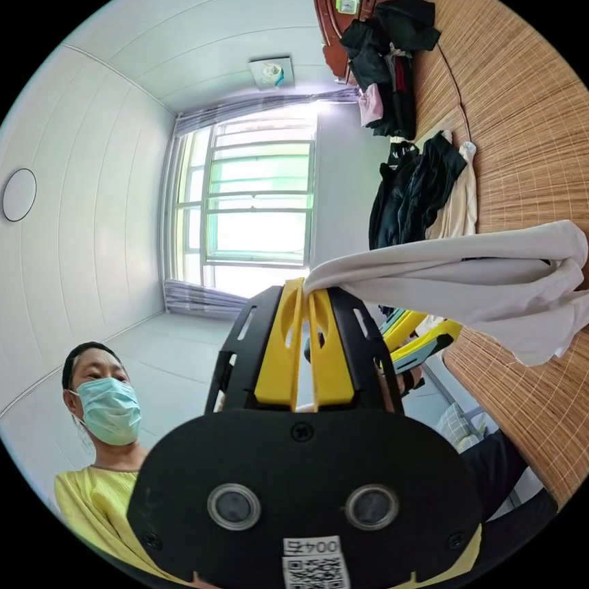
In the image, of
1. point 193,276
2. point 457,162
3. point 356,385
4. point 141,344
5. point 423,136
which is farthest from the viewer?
point 193,276

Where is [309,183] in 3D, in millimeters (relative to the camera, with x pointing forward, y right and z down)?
(1809, 147, -1174)

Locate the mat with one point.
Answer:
(553, 138)

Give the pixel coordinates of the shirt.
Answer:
[470, 279]

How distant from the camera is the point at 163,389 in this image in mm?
1012

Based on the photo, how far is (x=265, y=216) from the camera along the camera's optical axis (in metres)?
2.011

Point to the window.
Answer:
[258, 207]

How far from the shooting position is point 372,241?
110.9 cm

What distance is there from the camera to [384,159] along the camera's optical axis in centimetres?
154.1

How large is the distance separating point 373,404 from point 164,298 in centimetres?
278.6

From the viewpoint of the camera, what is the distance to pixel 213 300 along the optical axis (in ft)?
7.031

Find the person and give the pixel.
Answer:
(103, 433)

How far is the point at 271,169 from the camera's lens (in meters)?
1.847

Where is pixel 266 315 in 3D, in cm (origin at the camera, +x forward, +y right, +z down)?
(9.1, -1.4, 1.0)

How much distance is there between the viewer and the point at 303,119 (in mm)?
1632

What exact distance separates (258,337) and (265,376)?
19 mm

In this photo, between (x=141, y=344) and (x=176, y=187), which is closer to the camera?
(x=141, y=344)

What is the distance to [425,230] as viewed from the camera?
64.3 cm

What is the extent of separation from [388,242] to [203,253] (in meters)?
2.045

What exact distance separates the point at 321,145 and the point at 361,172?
519mm

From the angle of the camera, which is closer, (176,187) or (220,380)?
(220,380)
